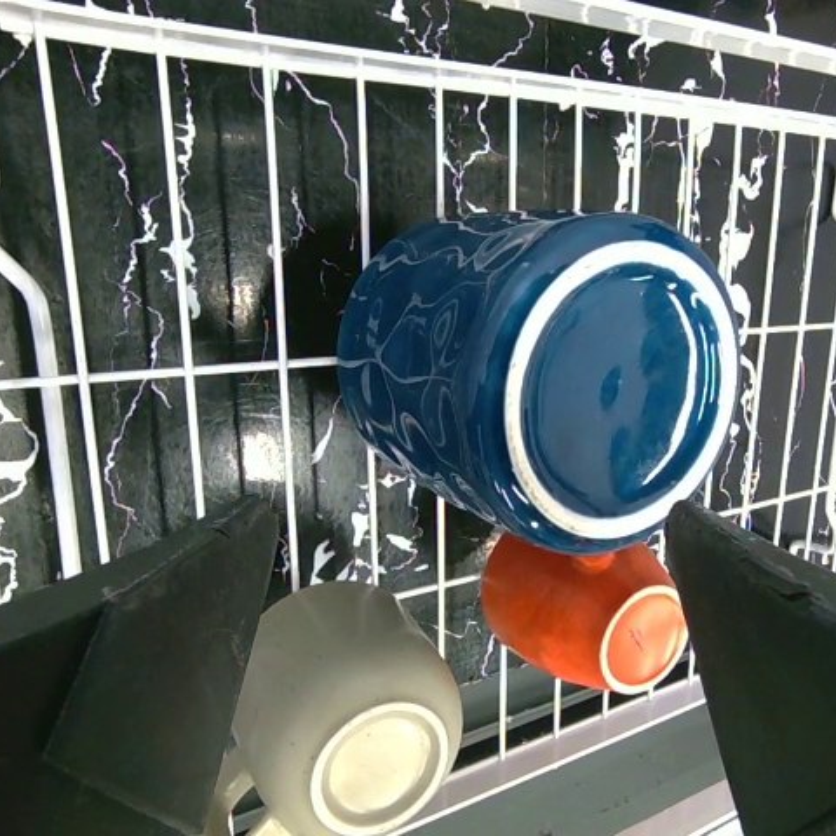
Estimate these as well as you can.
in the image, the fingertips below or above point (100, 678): Above
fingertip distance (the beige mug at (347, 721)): 71 mm
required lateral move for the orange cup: Right
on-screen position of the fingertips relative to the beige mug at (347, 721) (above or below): Above
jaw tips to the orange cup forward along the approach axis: 10 mm
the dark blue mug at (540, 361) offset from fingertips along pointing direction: 22 mm
